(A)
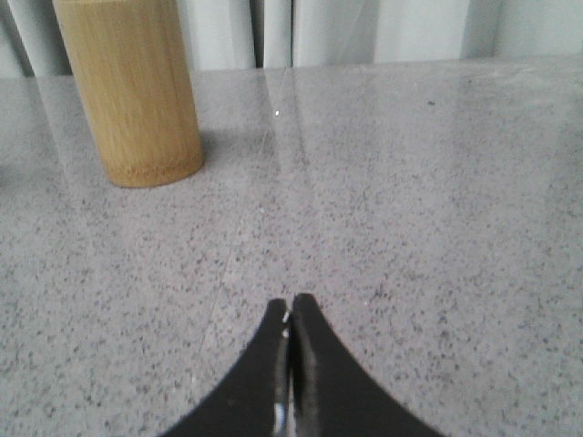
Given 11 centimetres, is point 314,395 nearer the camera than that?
yes

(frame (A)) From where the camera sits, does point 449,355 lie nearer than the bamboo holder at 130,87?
yes

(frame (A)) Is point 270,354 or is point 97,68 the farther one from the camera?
point 97,68

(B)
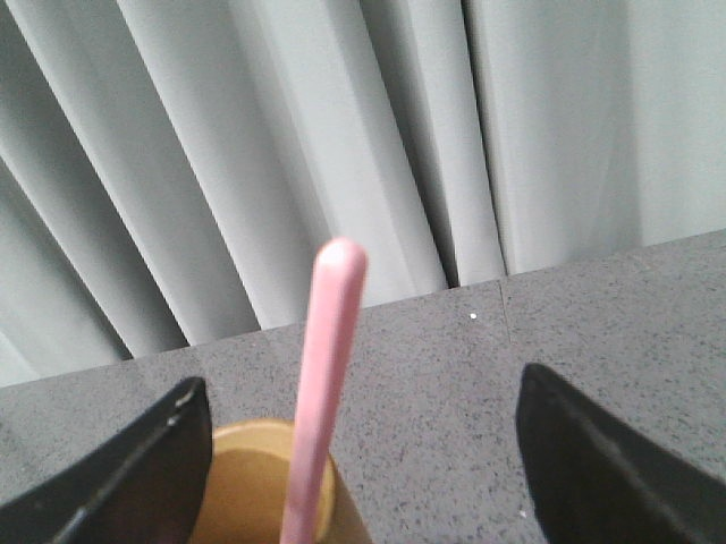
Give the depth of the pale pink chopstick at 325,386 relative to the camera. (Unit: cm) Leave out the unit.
9.9

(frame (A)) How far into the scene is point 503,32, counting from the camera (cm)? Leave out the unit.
63.6

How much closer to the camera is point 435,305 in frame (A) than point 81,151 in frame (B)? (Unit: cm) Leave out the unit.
31.0

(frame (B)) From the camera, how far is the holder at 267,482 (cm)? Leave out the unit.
19.8

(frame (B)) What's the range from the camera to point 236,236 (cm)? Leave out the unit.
50.6

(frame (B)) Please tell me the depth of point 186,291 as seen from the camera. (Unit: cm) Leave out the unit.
55.4

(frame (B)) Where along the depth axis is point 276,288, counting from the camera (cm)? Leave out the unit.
53.0

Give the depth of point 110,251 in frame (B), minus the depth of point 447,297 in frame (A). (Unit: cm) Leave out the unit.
33.2

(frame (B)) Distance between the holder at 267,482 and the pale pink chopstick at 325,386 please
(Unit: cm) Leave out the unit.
11.7

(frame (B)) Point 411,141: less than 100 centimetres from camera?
yes

